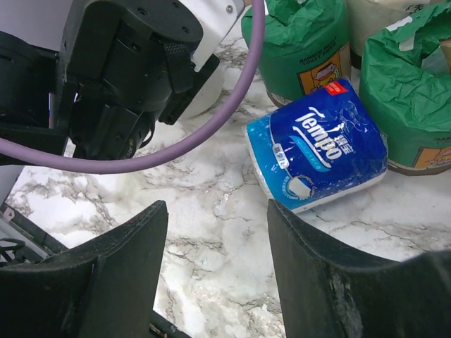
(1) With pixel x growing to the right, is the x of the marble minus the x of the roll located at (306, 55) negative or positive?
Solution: Negative.
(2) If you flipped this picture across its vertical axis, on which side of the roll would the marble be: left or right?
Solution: Right.
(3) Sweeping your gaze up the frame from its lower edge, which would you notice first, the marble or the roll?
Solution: The marble.
